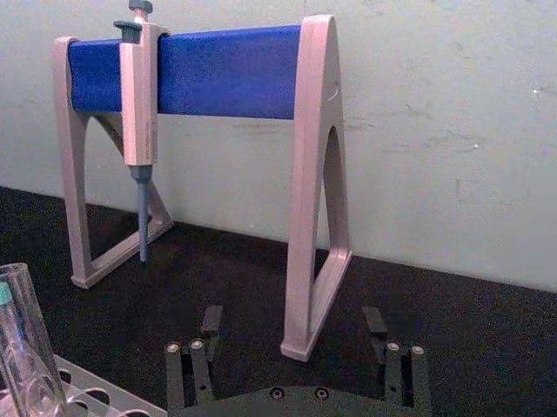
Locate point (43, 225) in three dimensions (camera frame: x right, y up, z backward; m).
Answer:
(-0.389, -0.028, -0.566)

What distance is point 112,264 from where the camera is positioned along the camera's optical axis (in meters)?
0.441

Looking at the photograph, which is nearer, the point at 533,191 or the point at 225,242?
the point at 533,191

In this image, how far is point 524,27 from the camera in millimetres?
284

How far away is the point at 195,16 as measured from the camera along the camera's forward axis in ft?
1.279

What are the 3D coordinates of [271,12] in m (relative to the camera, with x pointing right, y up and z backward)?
(-0.005, 0.205, -0.354)

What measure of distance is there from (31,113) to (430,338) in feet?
2.275

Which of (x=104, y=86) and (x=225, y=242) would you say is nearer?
(x=104, y=86)

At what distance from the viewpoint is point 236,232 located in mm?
517

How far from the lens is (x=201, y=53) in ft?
0.936

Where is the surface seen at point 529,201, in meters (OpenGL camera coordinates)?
(0.255, 0.007, -0.342)

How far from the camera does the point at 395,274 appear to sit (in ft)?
1.323

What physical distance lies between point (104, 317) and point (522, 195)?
45.4 cm

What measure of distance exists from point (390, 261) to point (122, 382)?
321mm

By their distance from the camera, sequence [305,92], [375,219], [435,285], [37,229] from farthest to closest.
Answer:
[37,229]
[375,219]
[435,285]
[305,92]

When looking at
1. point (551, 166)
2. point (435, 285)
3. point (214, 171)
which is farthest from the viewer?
point (214, 171)

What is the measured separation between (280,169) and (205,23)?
0.191 m

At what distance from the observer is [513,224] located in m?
0.356

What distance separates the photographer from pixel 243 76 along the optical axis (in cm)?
27.4

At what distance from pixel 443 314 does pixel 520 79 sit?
23.1cm

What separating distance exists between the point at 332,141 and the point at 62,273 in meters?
0.388

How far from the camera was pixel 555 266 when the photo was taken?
359mm
